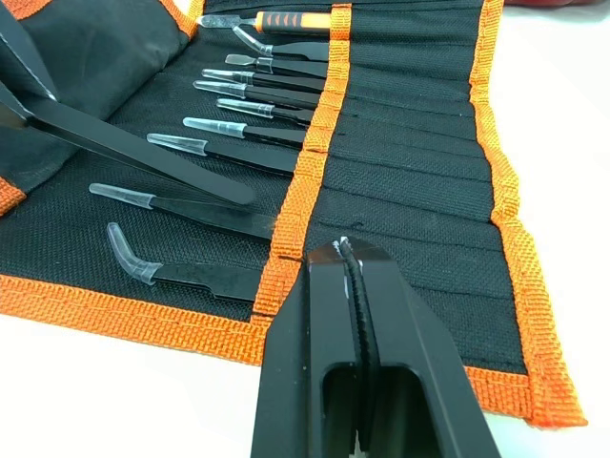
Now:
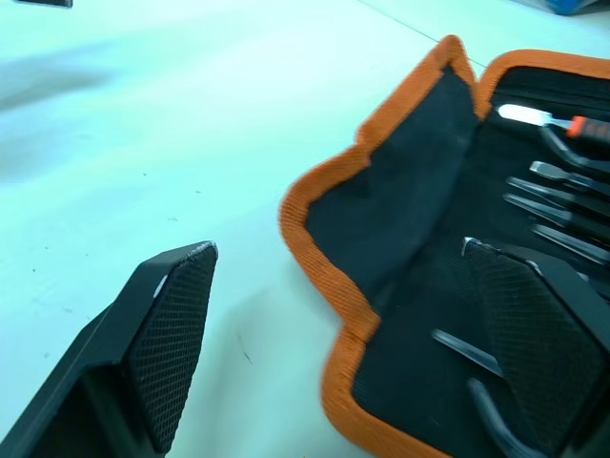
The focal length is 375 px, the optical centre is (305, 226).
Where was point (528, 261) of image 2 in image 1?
on the gripper
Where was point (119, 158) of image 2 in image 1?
out of view
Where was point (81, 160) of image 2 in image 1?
out of view
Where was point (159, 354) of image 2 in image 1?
on the gripper
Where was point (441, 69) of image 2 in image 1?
out of view
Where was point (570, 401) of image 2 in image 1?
on the gripper
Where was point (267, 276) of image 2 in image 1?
out of view
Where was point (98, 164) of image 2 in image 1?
out of view
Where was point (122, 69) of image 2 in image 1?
out of view
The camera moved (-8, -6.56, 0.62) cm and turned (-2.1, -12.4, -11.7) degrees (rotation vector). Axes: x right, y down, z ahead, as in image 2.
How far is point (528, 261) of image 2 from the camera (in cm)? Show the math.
In image 1: it moves with the camera, so can't triangulate
Estimated depth ≈ 7.4 cm
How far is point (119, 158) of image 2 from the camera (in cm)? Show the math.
In image 1: out of view, so can't triangulate
Estimated depth ≈ 17.2 cm
